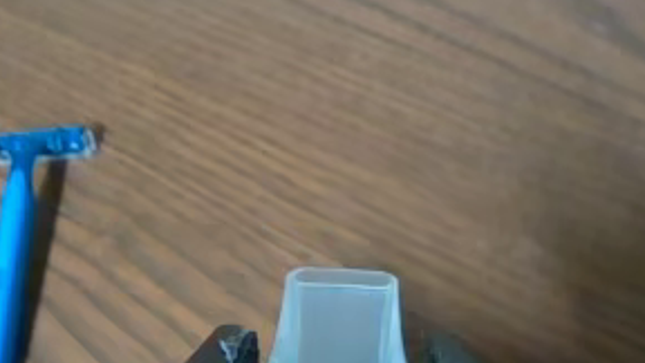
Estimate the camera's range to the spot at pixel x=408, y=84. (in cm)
28.8 cm

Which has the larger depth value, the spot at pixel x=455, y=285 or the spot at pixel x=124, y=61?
the spot at pixel x=124, y=61

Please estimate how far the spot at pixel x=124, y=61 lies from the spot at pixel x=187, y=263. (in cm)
10.3 cm

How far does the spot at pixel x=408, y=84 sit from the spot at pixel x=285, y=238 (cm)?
7.9 cm

